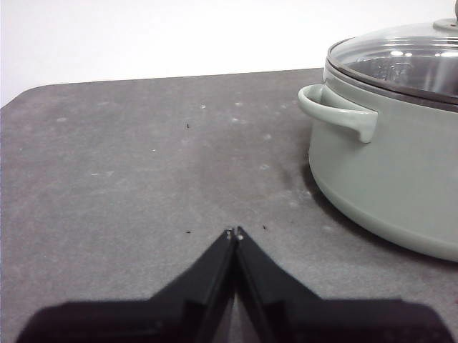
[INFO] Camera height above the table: 21 cm
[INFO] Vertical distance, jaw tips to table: 12 cm
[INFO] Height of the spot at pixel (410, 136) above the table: 11 cm
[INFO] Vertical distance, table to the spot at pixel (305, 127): 0 cm
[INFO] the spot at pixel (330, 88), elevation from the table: 12 cm
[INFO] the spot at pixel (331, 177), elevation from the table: 5 cm
